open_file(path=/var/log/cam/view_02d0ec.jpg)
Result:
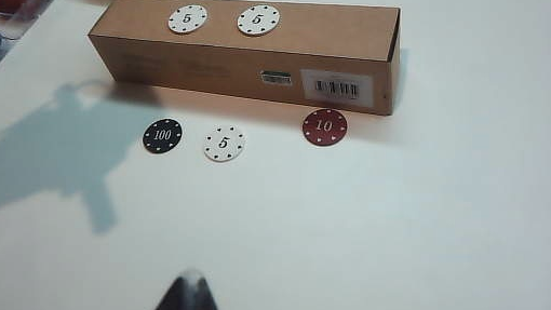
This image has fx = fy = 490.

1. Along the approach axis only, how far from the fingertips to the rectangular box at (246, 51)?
31.6 cm
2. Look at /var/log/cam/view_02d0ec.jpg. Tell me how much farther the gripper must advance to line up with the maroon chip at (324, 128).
28.7 cm
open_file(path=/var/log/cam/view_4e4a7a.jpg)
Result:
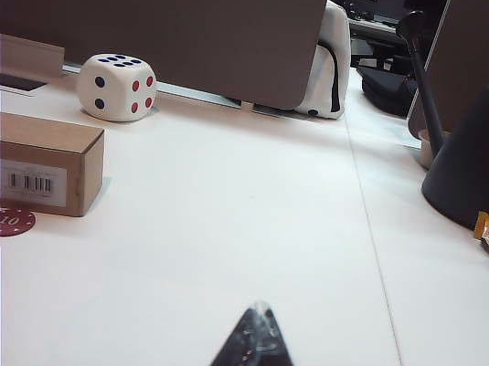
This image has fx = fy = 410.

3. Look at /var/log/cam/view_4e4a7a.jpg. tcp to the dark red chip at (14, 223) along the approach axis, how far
20.8 cm
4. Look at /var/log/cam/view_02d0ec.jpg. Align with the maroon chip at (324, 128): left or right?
right
